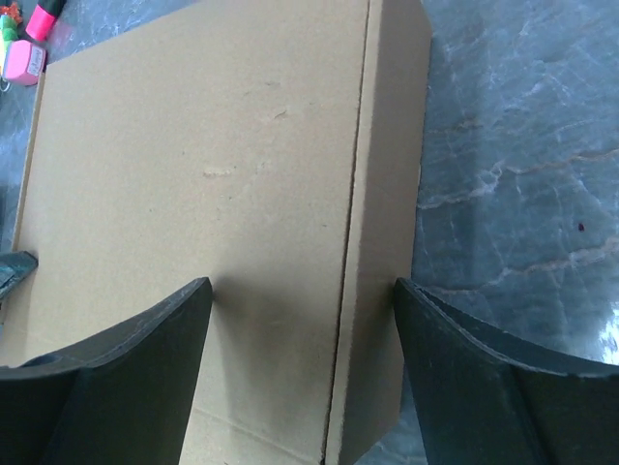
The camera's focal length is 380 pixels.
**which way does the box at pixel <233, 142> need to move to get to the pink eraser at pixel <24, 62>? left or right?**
left

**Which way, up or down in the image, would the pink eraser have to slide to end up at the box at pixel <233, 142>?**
down

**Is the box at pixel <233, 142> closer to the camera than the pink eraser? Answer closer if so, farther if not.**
closer

